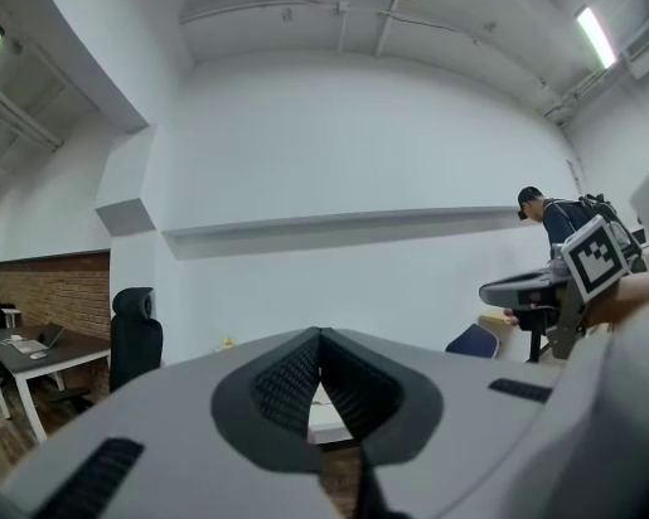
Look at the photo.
Which is closer to where the photo was taken from, pixel 289,161 or pixel 400,340? Return JSON. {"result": "pixel 289,161"}
Which is closer to where the photo was taken from, pixel 349,96 or pixel 189,136? Return JSON. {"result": "pixel 189,136"}
Which is closer to where the photo was taken from, pixel 483,275 or pixel 204,173? Return JSON. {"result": "pixel 204,173"}
What depth would a depth sensor at the camera report for pixel 285,227? Answer in mm. Return JSON. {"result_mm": 1101}
